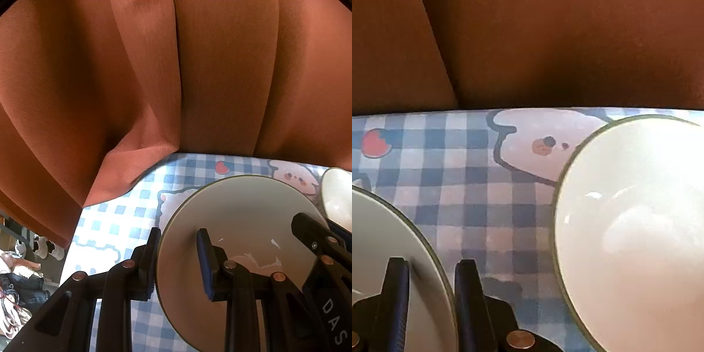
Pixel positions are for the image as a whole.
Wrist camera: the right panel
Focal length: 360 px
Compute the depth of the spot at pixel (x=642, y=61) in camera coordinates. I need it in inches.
Approximately 9.1 inches.
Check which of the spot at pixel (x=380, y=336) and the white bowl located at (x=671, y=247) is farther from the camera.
The white bowl located at (x=671, y=247).
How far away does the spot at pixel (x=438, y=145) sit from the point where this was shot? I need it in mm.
Approximately 235 millimeters.
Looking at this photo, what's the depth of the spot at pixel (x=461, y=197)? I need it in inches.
Approximately 8.5 inches.
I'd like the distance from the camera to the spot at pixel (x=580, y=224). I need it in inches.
Approximately 6.0 inches.
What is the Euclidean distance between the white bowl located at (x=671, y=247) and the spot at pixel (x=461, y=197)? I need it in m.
Approximately 0.128 meters.
